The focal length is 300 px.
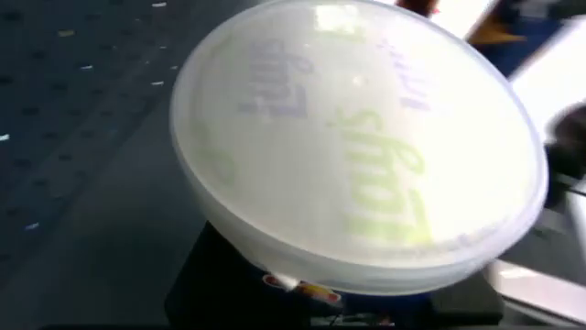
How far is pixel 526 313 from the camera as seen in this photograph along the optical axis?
39.5 centimetres

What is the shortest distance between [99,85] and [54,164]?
0.071 metres

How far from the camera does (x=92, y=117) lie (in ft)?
0.819

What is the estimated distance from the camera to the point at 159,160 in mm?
286

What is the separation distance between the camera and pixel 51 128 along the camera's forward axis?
0.217 m

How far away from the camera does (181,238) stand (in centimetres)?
24.7

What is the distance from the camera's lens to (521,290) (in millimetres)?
395

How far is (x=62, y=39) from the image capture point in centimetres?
20.3

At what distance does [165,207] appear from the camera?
260mm

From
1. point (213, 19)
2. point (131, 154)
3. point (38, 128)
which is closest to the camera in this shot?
point (38, 128)

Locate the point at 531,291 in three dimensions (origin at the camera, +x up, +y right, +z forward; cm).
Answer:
(-15.9, 31.8, 39.5)

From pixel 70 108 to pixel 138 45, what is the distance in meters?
0.091

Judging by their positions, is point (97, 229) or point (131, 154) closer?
point (97, 229)

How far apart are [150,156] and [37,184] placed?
0.088m

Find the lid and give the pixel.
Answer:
[358,147]

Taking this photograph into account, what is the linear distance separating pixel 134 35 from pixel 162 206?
155mm

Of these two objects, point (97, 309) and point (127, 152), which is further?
point (127, 152)

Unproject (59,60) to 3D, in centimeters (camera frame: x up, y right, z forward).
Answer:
(7.5, -15.8, 20.7)
